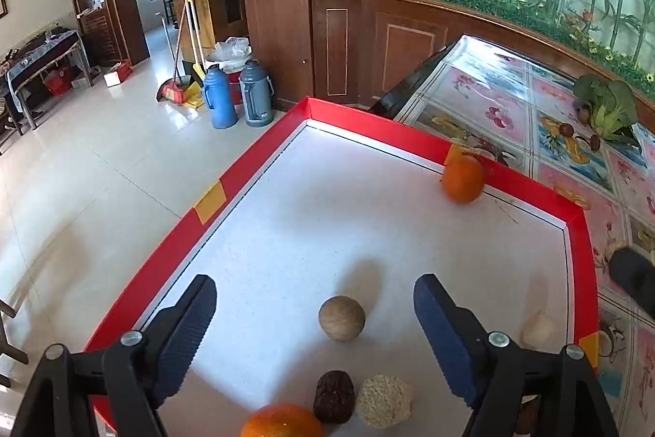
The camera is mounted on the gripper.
Query: How wide is the smooth brown round fruit where the fingers would close on it?
Result: 2.2 centimeters
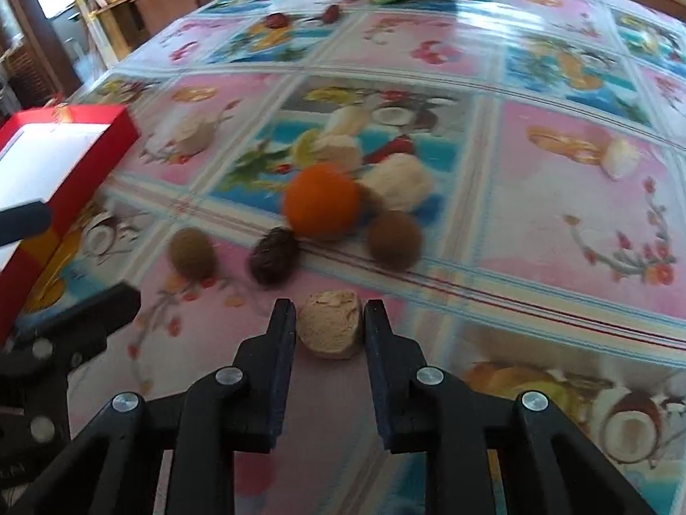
Query: How wide is the dark wrinkled fruit where the fingers would close on it?
Result: 2.5 centimeters
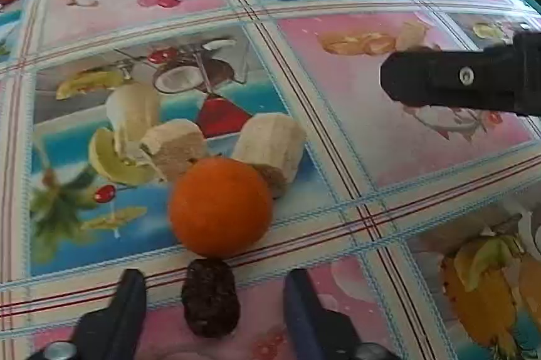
Query: How wide is the dark wrinkled date where the fingers would close on it?
Result: 1.8 centimeters
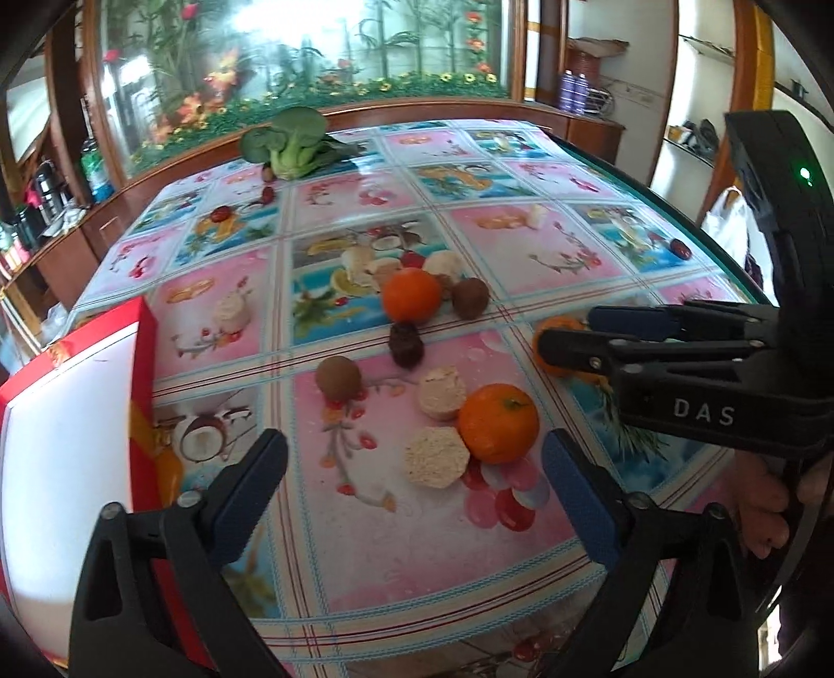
Query: How wide is the brown kiwi where the fingers would close on it?
Result: 2.3 centimeters
